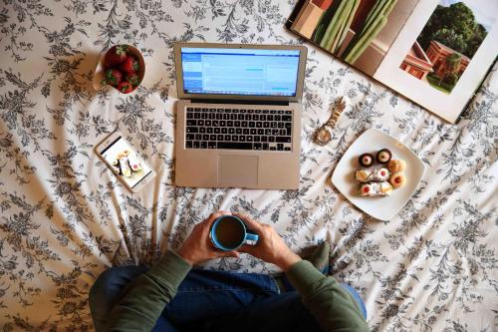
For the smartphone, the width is 0.08 meters.
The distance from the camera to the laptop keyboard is 1.62 meters.
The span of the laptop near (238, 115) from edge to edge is 0.32 meters.
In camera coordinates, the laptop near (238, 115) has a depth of 1.62 meters.
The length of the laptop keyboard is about 0.27 meters.
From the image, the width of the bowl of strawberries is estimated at 0.12 meters.
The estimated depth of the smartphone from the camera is 1.61 meters.
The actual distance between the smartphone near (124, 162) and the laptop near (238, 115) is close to 0.31 meters.
